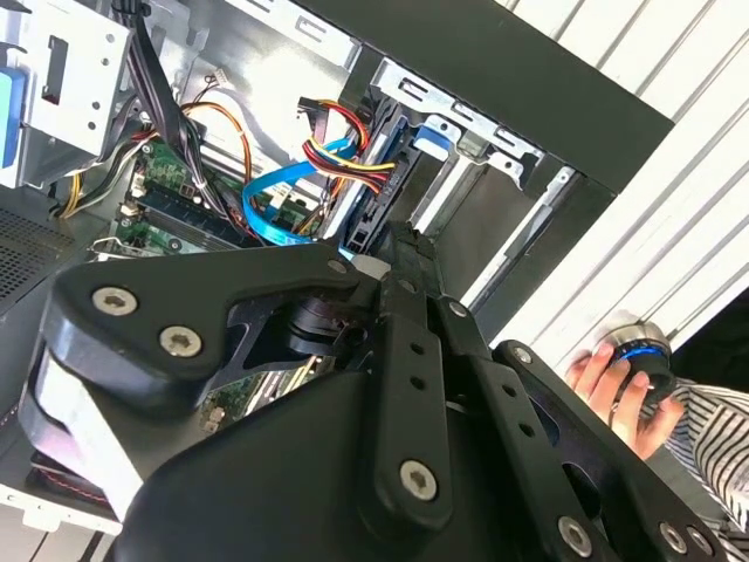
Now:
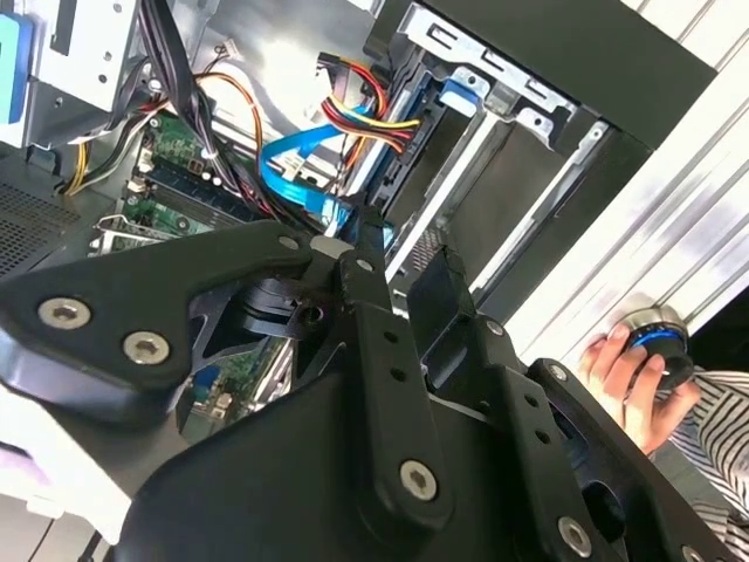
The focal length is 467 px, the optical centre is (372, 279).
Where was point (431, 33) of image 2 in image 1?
[402, 86]
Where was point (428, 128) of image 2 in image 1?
[404, 170]
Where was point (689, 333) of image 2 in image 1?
[672, 349]
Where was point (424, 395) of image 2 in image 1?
on the gripper
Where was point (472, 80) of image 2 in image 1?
[444, 126]
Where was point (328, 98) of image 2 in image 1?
[308, 141]
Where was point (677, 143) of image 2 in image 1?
[656, 167]
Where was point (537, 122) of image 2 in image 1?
[508, 165]
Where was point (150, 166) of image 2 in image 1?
[142, 191]
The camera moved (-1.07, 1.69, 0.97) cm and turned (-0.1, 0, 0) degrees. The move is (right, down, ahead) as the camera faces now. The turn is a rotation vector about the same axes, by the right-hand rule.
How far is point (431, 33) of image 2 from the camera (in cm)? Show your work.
Same point in image 1: (402, 86)
Lens distortion: small
Without the rotation = (402, 86) rotated by (0.1, 0, 0) degrees = (402, 85)
Parallax in y = 85 - 33 = 52 px
Pixels from centre = 85 - 279 = -194 px
Depth = (focal length * move down - pixels from centre * move ahead) / parallax = (467 * 1.69 - (-194) * 0.97) / 52 = (789.23 - (-188.18)) / 52 = 977.41 / 52 = 18.8 cm
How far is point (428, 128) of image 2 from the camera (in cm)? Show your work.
Same point in image 1: (404, 170)
Lens distortion: small
Without the rotation = (404, 170) rotated by (0.1, 0, 0) degrees = (404, 169)
Parallax in y = 169 - 128 = 41 px
Pixels from centre = 169 - 279 = -110 px
Depth = (focal length * move down - pixels from centre * move ahead) / parallax = (467 * 1.69 - (-110) * 0.97) / 41 = (789.23 - (-106.7)) / 41 = 895.93 / 41 = 21.9 cm
